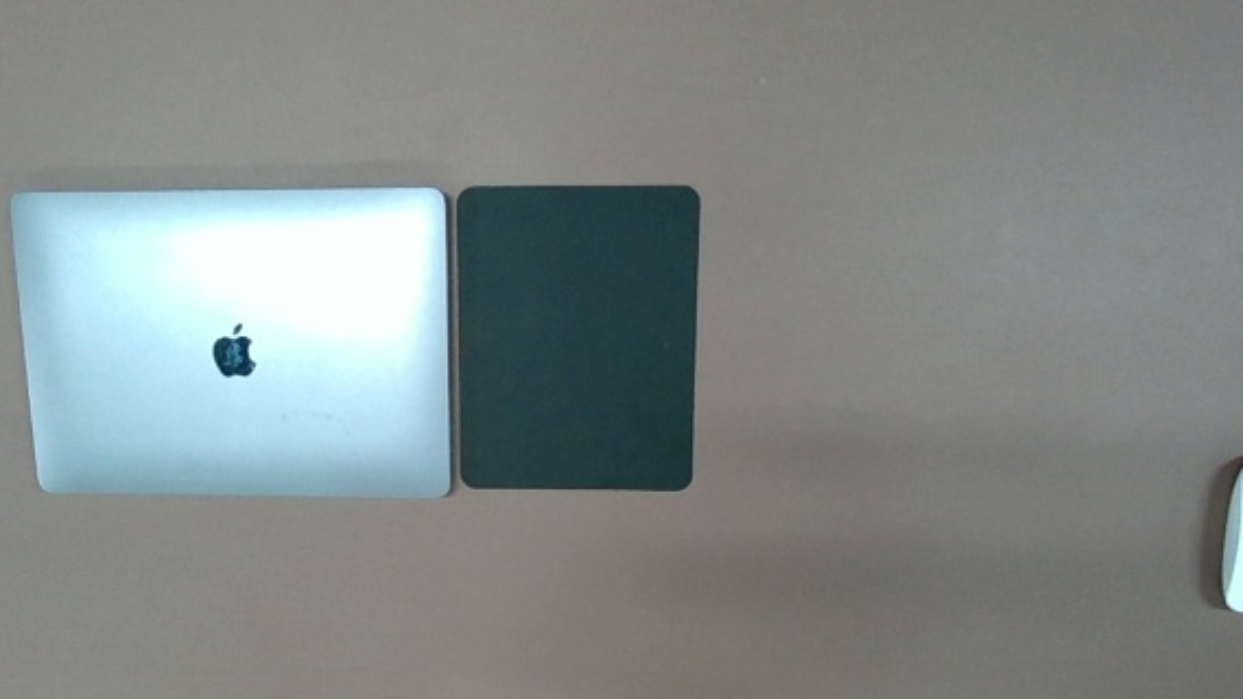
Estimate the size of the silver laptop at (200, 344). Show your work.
True size: about 30.5 cm
Edges: (24, 347), (446, 342)
Apparent size = sqrt((446 - 24)^2 + (347 - 342)^2) = 422 px
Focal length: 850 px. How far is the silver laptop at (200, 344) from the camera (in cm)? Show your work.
Distance from the camera = focal length * true size / apparent size = 850 * 30.5 / 422 = 61.4 cm
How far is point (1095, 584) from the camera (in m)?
0.603
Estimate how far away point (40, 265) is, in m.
0.591
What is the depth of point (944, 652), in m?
0.615
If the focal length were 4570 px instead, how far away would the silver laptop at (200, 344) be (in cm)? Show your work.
Distance from the camera = focal length * true size / apparent size = 4570 * 30.5 / 422 = 330.3 cm
